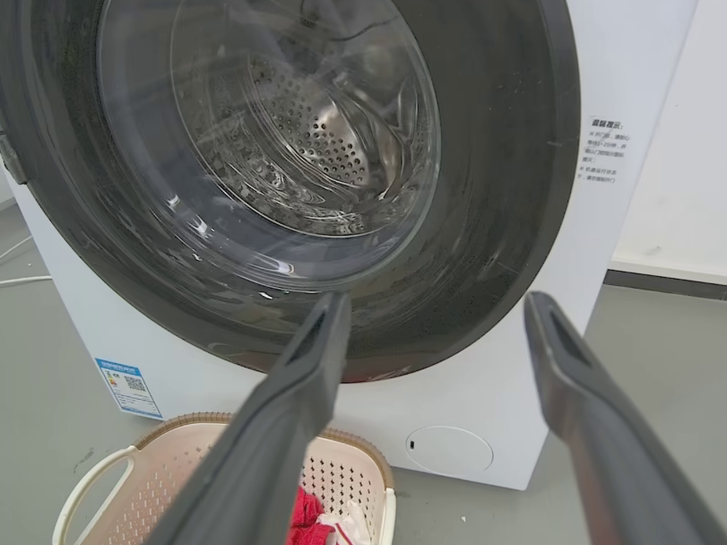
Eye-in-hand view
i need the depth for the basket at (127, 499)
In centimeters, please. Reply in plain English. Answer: In this image, the depth of the basket at (127, 499) is roughly 52.0 centimeters.
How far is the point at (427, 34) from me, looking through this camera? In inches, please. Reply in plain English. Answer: In camera coordinates, the point at (427, 34) has a depth of 11.4 inches.
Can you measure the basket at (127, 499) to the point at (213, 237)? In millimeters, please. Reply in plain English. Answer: The vector from the basket at (127, 499) to the point at (213, 237) has a length of 311 millimeters.
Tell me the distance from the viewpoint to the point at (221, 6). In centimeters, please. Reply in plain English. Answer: Along the camera's viewing axis, the point at (221, 6) is 37.2 centimeters out.
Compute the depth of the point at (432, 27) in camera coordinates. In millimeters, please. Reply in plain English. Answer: The camera is separated from the point at (432, 27) by 284 millimeters.
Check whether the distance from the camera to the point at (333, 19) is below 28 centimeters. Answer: no
